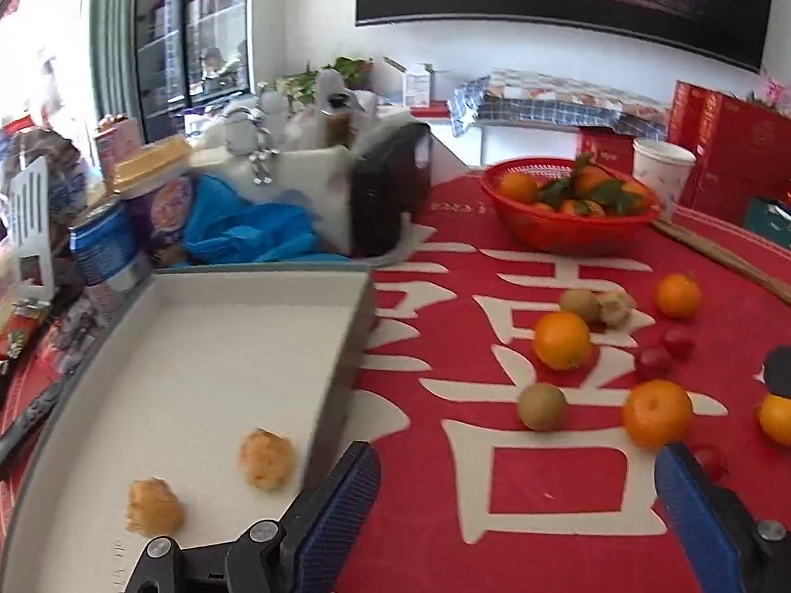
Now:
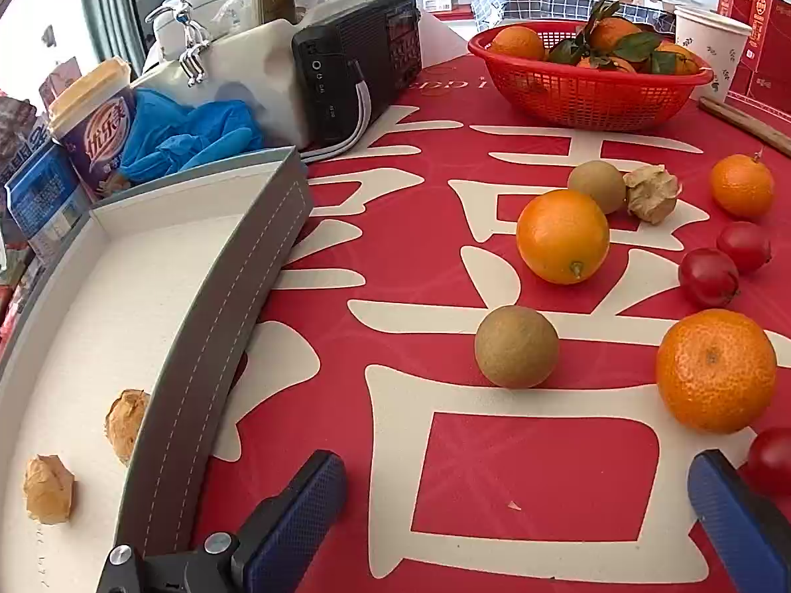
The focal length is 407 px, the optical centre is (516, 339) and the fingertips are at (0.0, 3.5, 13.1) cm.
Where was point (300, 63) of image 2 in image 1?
[353, 185]
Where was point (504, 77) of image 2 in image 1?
[508, 215]
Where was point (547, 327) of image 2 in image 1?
[561, 397]
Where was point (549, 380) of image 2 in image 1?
[562, 426]
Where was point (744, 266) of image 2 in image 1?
[676, 353]
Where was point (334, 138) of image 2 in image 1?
[376, 251]
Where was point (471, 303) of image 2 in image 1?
[504, 382]
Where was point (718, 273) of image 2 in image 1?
[657, 360]
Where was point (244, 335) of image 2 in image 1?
[346, 398]
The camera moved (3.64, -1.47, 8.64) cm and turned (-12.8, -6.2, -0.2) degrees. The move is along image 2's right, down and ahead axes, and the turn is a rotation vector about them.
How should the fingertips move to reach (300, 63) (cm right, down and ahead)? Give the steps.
Match in image 1: (353, 185)
Lens distortion: too large to triangulate
Depth ≈ 18.0 cm
Right of the camera ≈ -13.2 cm
Down from the camera ≈ -16.8 cm
Offset = (right, down, depth) − fingertips = (-13.2, -16.8, 18.0) − (0.0, 3.5, 13.1) = (-13.2, -20.3, 4.9) cm
Would closing now pinch that exact spot? no
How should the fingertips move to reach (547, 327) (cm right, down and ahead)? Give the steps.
Match in image 1: (561, 397)
Lens distortion: small
Corrected for the turn = (561, 397) rotated by (12.8, 6.2, 0.2) degrees = (606, 306)
Parallax in x = 606 − 547 = 59 px
Pixels from centre = 606 − 516 = 90 px
Depth = (focal length × move right − pixels from centre × move ahead) / parallax = (407 × 3.64 − 90 × 8.64) / 59 = (1481.48 − 777.6) / 59 = 703.88 / 59 = 11.9 cm
Right of the camera = (x − centre x) × depth / focal length = (547 − 516) × 11.9 / 407 = 0.9 cm
Down from the camera = (y − centre y) × depth / focal length = (327 − 339) × 11.9 / 407 = -0.4 cm
Offset = (right, down, depth) − fingertips = (0.9, -0.4, 11.9) − (0.0, 3.5, 13.1) = (0.9, -3.9, -1.2) cm
Would closing now pinch that exact spot? no
